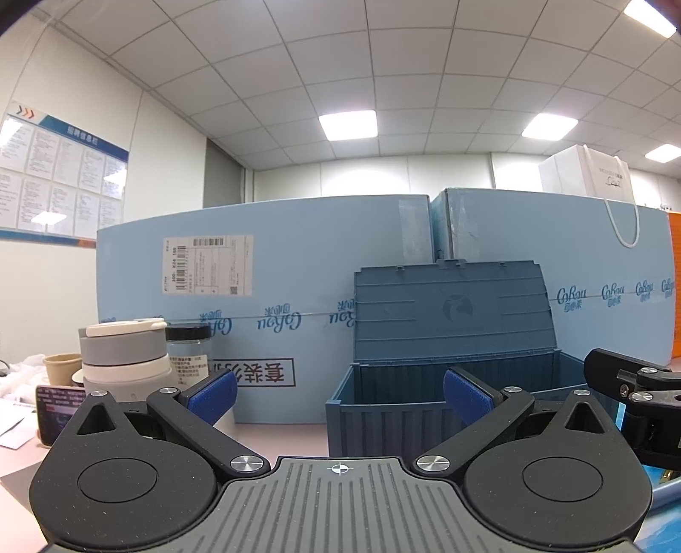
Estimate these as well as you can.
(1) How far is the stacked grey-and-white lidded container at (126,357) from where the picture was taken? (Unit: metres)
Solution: Around 0.184 metres.
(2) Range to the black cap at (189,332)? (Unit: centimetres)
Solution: Depth: 29.7 centimetres.
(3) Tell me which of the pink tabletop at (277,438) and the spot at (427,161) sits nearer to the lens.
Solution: The pink tabletop at (277,438) is nearer.
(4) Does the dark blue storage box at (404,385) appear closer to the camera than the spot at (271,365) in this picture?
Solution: yep
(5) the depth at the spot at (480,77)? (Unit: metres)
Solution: Close to 2.069 metres.
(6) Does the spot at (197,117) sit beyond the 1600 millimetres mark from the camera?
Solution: yep
